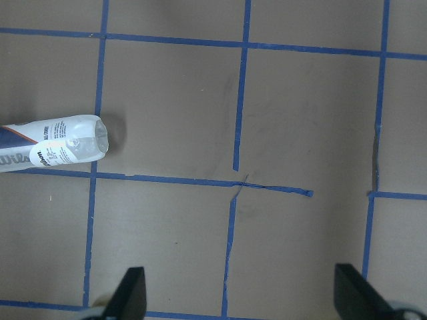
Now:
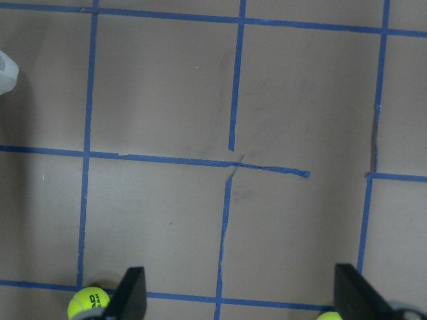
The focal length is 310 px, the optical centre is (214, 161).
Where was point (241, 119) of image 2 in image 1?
[245, 140]
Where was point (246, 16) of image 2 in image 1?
[249, 40]
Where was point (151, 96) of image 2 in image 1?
[157, 118]
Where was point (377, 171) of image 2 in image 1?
[379, 190]
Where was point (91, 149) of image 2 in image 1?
[98, 170]
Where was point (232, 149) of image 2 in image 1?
[236, 169]
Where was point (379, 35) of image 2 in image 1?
[378, 58]
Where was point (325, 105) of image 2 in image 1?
[327, 125]
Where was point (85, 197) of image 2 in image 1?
[92, 217]
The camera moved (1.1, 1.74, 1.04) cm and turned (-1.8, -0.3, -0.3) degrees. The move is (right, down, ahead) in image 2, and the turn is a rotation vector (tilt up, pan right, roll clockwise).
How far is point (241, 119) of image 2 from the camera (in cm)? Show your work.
Match in image 1: (245, 140)
Lens distortion: small
Without the rotation = (245, 140) rotated by (1.8, 0.3, 0.3) degrees = (247, 130)
Shift in y = 130 - 119 = 11 px
Pixels from centre = 130 - 161 = -31 px
Depth = (focal length * move down - pixels from centre * move ahead) / shift = (310 * 1.74 - (-31) * 1.04) / 11 = (539.4 - (-32.24)) / 11 = 571.64 / 11 = 52.0 cm
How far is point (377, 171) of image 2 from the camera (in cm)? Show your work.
Match in image 1: (379, 190)
Lens distortion: small
Without the rotation = (379, 190) rotated by (1.8, 0.3, 0.3) degrees = (381, 181)
Shift in y = 181 - 171 = 10 px
Pixels from centre = 181 - 161 = 20 px
Depth = (focal length * move down - pixels from centre * move ahead) / shift = (310 * 1.74 - 20 * 1.04) / 10 = (539.4 - 20.8) / 10 = 518.6 / 10 = 51.9 cm
